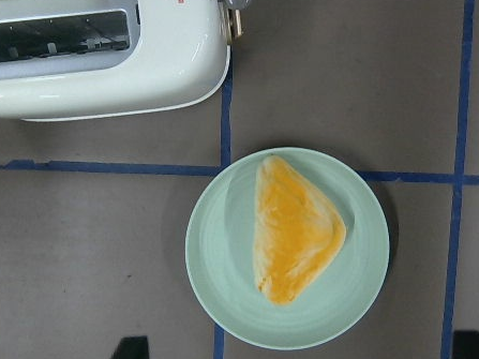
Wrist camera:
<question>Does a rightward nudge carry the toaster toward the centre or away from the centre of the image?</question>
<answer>toward the centre</answer>
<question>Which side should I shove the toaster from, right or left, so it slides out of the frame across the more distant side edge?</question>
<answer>left</answer>
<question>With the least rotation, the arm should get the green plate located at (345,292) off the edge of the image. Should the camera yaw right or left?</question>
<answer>left</answer>
